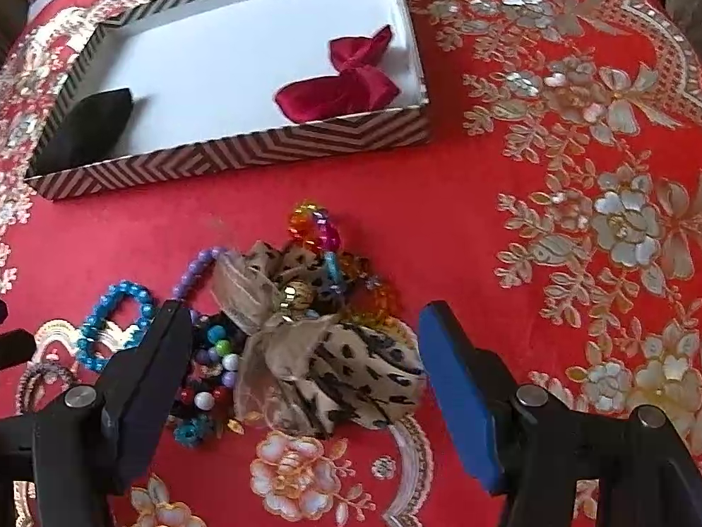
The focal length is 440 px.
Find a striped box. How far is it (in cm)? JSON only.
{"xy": [398, 126], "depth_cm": 25.5}
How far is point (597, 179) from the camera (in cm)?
22.2
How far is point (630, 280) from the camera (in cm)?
18.7
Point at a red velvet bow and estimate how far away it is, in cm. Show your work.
Pixel: (363, 87)
Opposite edges: (274, 95), (378, 68)
Size in pixels = sqrt((378 - 274)^2 + (95 - 68)^2) = 107 px
Actual size ≈ 7.2 cm
Depth = focal length * actual size / size in pixels = 440 * 7.2 / 107 = 29.6 cm
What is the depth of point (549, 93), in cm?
26.3
